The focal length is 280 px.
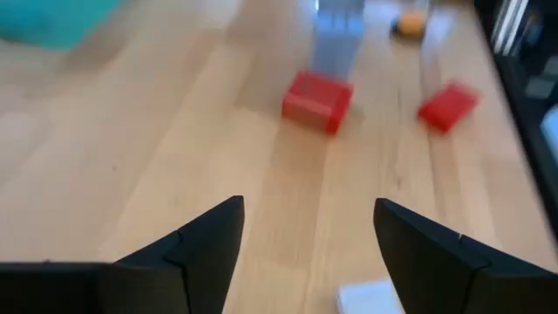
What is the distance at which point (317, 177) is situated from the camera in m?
0.236

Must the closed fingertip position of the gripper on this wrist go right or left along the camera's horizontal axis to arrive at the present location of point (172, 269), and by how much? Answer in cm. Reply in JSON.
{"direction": "left", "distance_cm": 3.2}

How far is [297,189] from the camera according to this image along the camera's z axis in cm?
22.8

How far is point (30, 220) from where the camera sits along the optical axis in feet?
0.644

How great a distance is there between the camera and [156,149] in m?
0.239

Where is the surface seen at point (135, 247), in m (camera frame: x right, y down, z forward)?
(-0.100, 0.060, 0.192)

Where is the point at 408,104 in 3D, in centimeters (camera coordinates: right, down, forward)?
(13.5, -5.9, 29.9)

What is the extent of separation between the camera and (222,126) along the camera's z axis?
0.259m

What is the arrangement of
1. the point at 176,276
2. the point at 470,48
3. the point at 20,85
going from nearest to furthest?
the point at 176,276, the point at 20,85, the point at 470,48

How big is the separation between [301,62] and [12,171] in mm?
281

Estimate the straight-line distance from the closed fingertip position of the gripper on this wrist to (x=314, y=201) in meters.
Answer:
0.116

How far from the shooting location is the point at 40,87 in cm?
26.8

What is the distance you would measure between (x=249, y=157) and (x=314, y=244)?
9.0 cm

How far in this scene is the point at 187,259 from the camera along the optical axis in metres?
0.061

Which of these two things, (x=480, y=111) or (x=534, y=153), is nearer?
(x=534, y=153)

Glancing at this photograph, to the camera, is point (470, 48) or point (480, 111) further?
point (470, 48)

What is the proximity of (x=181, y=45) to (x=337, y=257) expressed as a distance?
28.0 cm

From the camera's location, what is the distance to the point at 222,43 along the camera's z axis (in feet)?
1.081

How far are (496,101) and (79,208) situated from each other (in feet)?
1.375

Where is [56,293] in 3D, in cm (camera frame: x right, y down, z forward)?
(-2.9, 1.7, 3.6)

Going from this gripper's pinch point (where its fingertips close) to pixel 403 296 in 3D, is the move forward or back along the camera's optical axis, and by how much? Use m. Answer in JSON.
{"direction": "back", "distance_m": 0.025}

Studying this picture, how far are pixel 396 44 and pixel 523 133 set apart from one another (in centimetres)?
17.4

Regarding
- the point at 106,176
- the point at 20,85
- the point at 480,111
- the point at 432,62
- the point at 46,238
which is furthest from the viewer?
the point at 432,62

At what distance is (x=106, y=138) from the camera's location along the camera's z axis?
0.791 ft

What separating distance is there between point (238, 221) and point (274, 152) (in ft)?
0.505

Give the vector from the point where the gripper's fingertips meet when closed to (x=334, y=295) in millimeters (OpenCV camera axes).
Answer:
(25, 71, 76)

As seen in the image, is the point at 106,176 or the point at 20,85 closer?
the point at 106,176
